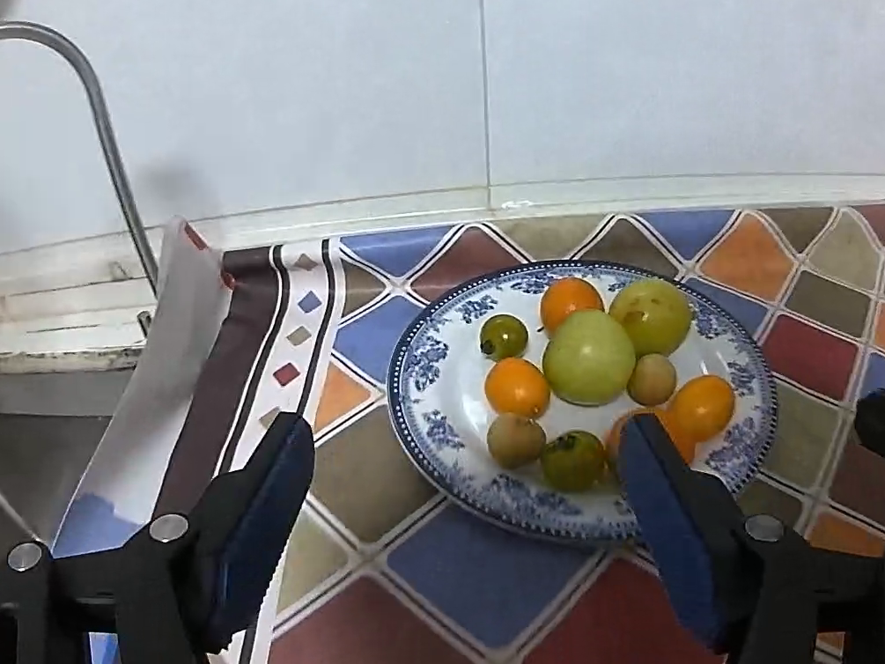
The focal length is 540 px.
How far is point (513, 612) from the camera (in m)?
0.188
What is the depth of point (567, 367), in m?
0.264
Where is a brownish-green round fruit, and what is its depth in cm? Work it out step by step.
Position in the image: (513, 436)
Edges: (487, 441), (545, 441)
Span in pixels = 545 - 487 = 58 px
True span ≈ 2.7 cm
Distance from the camera = focal length · true span / span in pixels = 540 · 2.7 / 58 = 25.1 cm
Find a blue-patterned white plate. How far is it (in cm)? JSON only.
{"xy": [439, 408], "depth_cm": 27.7}
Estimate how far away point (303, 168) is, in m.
0.364
